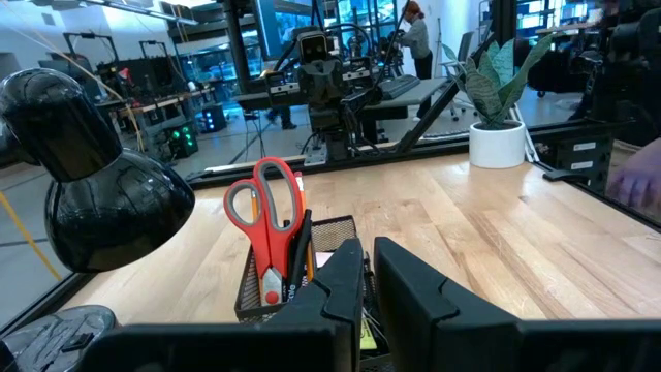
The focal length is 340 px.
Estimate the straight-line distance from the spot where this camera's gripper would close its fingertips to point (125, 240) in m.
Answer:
0.258

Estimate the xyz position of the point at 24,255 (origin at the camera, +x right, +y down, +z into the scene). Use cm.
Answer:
(-239.1, 51.4, 256.2)

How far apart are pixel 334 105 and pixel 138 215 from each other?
492mm

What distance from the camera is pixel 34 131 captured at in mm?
245

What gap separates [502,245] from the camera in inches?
15.72

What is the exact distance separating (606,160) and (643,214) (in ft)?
1.289

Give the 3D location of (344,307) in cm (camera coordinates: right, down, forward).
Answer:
(0.2, 2.2, 6.3)

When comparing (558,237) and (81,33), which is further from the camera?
(81,33)

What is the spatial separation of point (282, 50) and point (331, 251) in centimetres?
107.7

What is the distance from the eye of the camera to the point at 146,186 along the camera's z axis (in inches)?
11.89

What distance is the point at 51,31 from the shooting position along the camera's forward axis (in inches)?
150.02

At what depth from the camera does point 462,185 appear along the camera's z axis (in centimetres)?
57.6

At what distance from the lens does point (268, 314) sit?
0.259 meters

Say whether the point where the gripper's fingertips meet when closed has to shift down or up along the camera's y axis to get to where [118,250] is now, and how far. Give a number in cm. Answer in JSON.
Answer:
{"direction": "down", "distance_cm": 3.3}

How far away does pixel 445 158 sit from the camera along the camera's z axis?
71.4cm

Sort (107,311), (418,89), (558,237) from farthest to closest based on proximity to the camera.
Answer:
(418,89) → (558,237) → (107,311)

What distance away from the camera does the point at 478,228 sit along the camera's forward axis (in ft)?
1.440

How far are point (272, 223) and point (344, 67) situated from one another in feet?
1.340

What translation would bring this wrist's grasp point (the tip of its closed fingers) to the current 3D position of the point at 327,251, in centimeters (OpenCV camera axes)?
(-1.7, 6.0, 31.5)

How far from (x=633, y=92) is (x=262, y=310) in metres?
0.825

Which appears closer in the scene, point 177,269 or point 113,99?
point 177,269

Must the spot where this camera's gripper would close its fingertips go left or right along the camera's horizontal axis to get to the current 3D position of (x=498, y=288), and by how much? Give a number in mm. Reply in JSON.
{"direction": "right", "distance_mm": 155}

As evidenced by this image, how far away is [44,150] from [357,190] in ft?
1.496

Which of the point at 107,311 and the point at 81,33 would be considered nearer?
the point at 107,311

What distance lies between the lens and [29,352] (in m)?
0.304

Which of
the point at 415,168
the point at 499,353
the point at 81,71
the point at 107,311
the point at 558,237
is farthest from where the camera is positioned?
the point at 81,71

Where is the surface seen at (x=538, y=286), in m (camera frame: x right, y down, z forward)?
(0.202, 0.096, 0.327)
